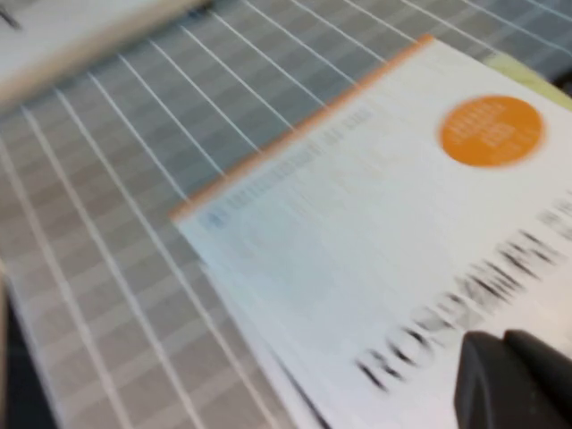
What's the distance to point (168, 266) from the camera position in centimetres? 43.8 cm
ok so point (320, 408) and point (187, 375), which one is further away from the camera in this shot point (187, 375)
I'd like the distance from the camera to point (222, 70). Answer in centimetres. 58.0 cm
